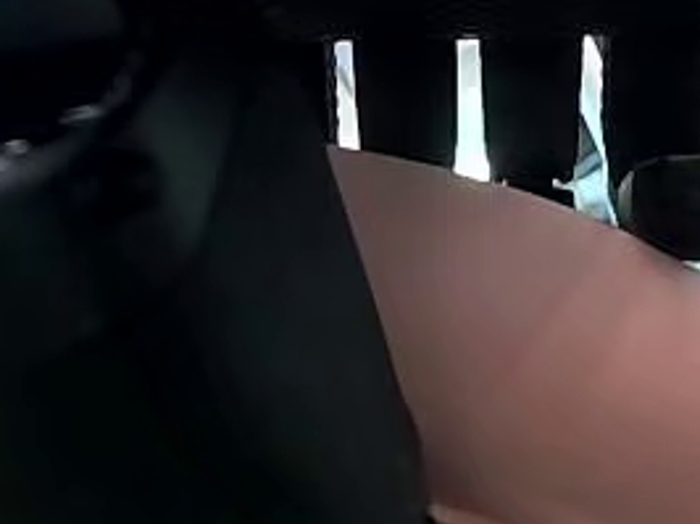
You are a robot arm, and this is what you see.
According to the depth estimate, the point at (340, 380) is 68 mm from the camera.
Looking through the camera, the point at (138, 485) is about 57 mm away.
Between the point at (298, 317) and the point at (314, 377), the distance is 5 mm.
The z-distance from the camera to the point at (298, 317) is 65 mm.
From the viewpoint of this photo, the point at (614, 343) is 92 mm away.
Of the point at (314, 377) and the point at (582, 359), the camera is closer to the point at (314, 377).
